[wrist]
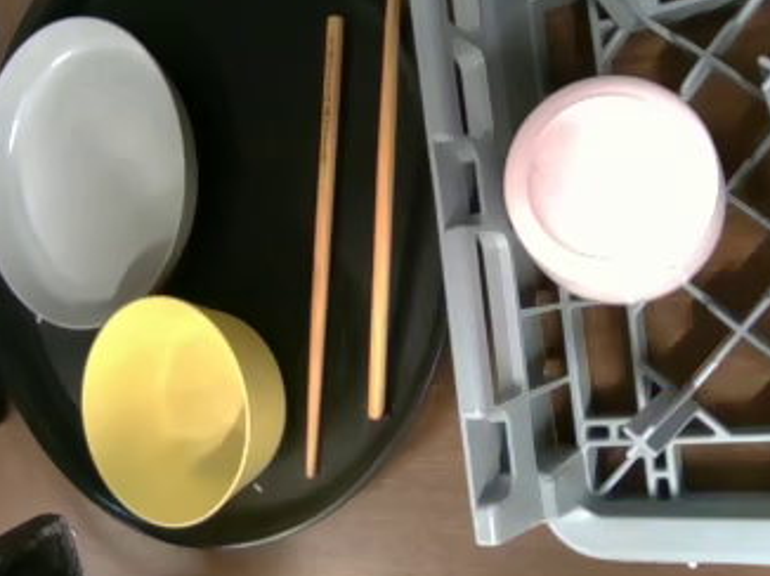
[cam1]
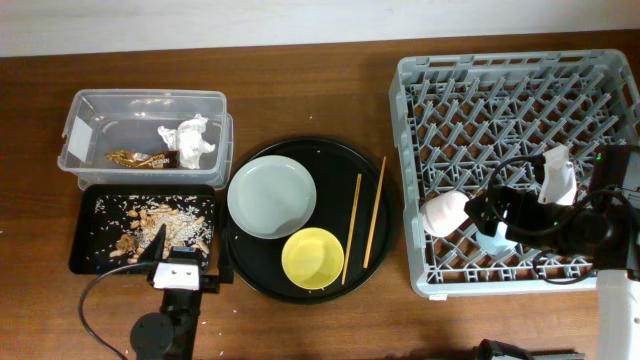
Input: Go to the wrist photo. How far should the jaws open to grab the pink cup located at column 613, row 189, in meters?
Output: 0.057 m
